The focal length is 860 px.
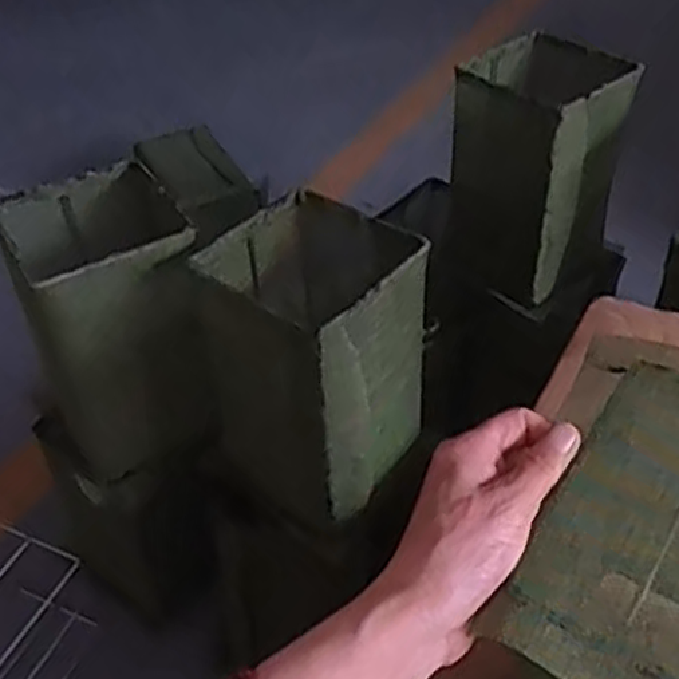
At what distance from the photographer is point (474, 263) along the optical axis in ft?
3.304

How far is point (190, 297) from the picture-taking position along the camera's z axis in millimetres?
719

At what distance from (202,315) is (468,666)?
0.347 meters

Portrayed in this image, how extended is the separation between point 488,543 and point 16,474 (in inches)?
34.87

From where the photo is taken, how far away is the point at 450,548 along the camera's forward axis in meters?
0.371

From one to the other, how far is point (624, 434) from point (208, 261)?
0.396 m

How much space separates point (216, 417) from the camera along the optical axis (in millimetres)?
834

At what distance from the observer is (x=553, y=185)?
0.899m

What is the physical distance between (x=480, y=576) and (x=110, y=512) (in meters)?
0.563

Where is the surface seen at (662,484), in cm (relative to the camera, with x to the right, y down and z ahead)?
(14.5, 6.5, 39.5)

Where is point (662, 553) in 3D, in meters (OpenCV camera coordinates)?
(0.138, 0.092, 0.377)

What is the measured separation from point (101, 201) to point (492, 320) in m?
0.465

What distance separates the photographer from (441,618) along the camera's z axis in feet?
1.194

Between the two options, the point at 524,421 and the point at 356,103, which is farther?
the point at 356,103

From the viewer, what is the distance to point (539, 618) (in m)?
0.363

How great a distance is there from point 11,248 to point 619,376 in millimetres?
535

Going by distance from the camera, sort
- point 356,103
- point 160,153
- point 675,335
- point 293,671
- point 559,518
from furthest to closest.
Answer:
point 356,103, point 160,153, point 675,335, point 559,518, point 293,671

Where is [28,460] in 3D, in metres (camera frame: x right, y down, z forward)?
(-0.405, 0.157, 1.118)

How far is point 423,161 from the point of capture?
70.14 inches

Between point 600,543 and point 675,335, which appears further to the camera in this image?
point 675,335

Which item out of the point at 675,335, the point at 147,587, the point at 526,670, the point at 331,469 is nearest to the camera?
the point at 526,670

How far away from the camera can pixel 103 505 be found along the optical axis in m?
0.840
